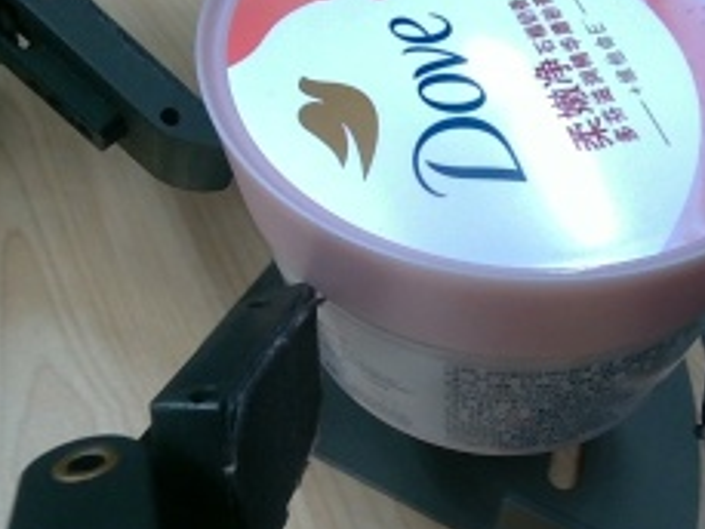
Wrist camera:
Out of the spot at x=321, y=469 and the spot at x=497, y=241, which is closer in? The spot at x=497, y=241.
Out of the spot at x=614, y=269 and the spot at x=694, y=478, which is closer in? The spot at x=614, y=269.
Out of the spot at x=543, y=96 and the spot at x=598, y=499, which is closer in? The spot at x=543, y=96.
Range to the spot at x=374, y=41? Roughly 88 millimetres.
I'm wondering how far the spot at x=321, y=469 is from the spot at x=614, y=269. Roughly 134 millimetres.
